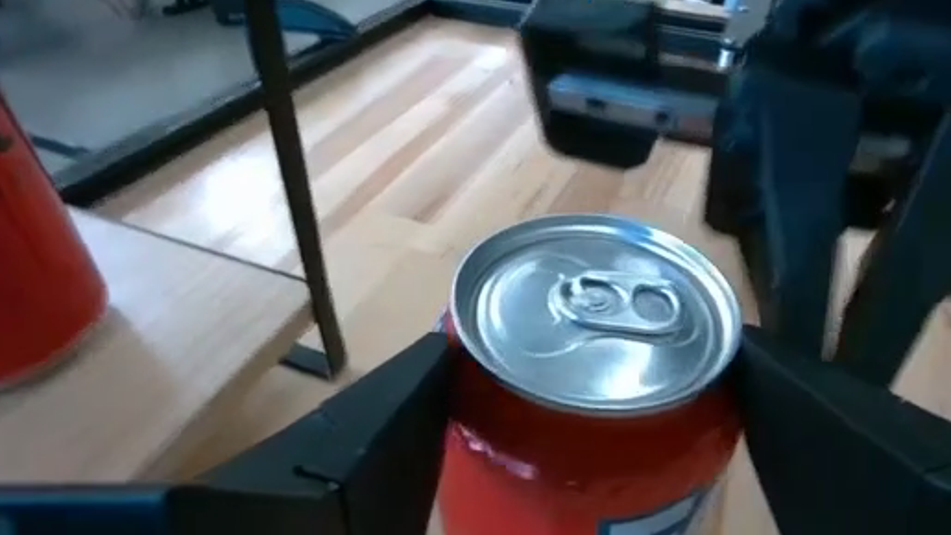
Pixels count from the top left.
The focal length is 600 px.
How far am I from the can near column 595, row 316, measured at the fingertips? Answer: About 1.4 cm.
